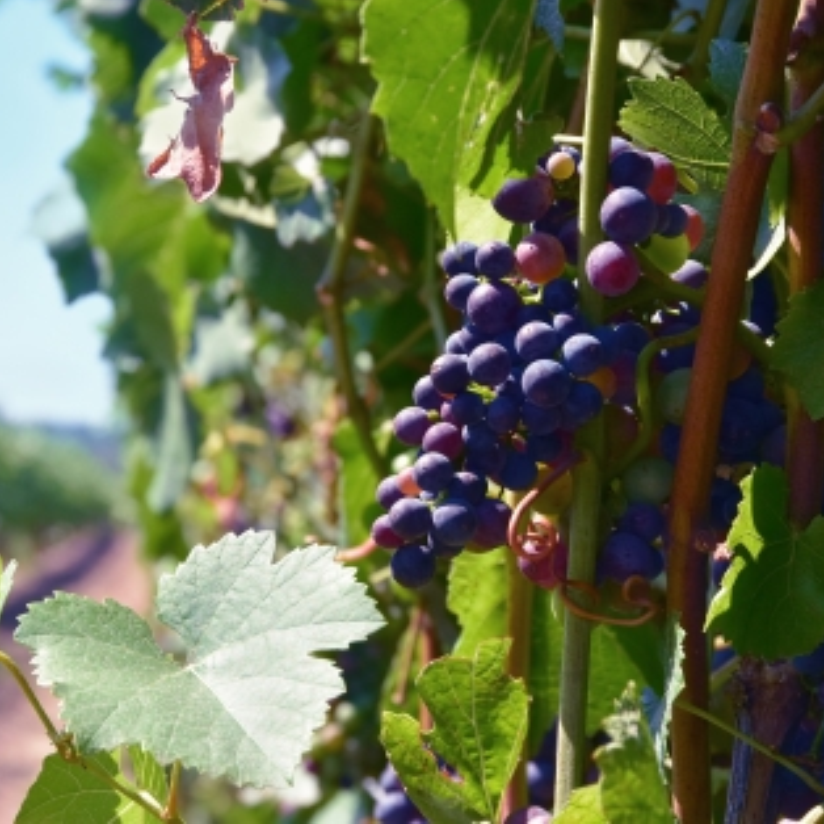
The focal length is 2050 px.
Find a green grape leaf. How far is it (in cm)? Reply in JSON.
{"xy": [221, 667], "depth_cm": 53.7}
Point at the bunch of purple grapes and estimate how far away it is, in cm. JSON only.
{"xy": [494, 389], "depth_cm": 55.9}
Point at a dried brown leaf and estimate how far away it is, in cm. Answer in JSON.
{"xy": [200, 119], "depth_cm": 57.2}
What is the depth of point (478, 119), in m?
0.653
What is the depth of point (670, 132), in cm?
55.8
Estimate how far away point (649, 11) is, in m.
0.719
